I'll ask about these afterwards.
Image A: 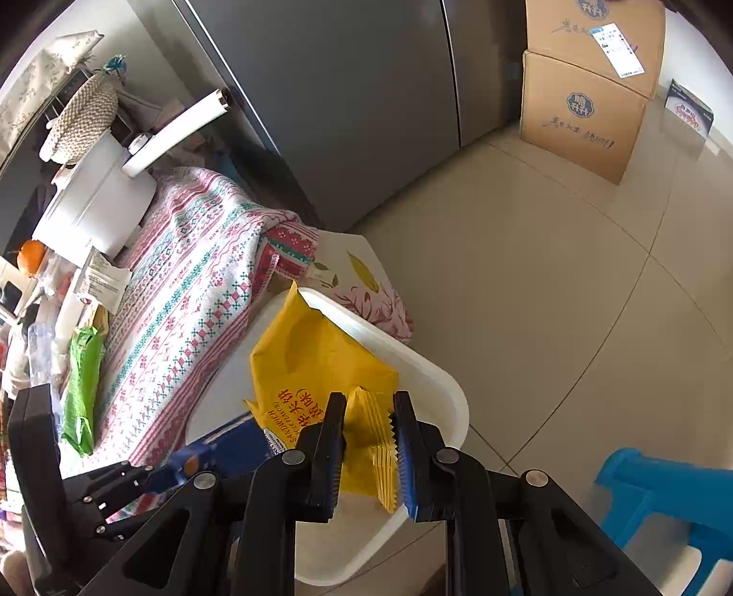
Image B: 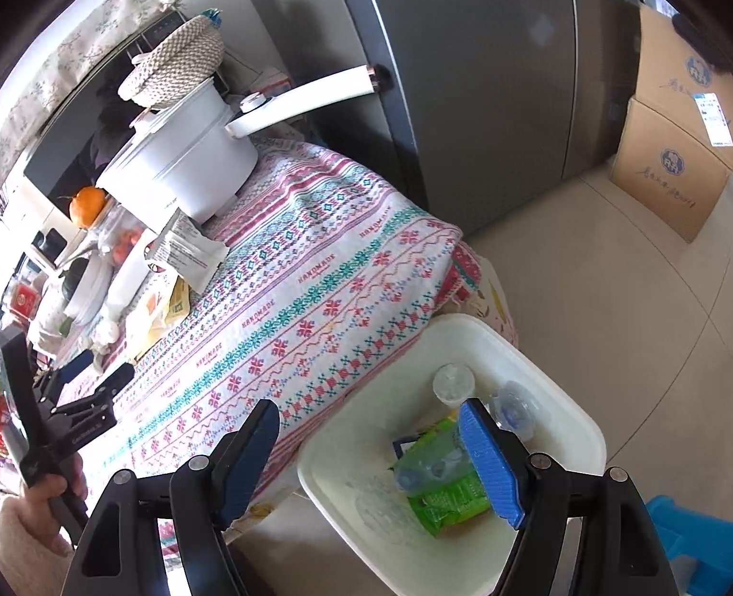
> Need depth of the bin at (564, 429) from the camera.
approx. 0.215m
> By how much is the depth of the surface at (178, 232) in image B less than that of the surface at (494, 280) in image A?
0.213m
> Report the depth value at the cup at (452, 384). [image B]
approx. 0.336m
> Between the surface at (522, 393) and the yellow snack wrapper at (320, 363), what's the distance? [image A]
approx. 0.426m
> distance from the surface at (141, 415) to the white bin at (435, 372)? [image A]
approx. 0.287m
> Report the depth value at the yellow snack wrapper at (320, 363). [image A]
approx. 0.130m
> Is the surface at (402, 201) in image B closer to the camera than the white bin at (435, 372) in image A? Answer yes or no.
no
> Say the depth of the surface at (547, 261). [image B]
approx. 0.544m
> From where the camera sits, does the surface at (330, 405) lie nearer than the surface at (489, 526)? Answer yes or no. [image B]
yes
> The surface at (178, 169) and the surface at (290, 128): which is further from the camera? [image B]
the surface at (290, 128)
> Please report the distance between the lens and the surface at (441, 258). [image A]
approx. 0.574m
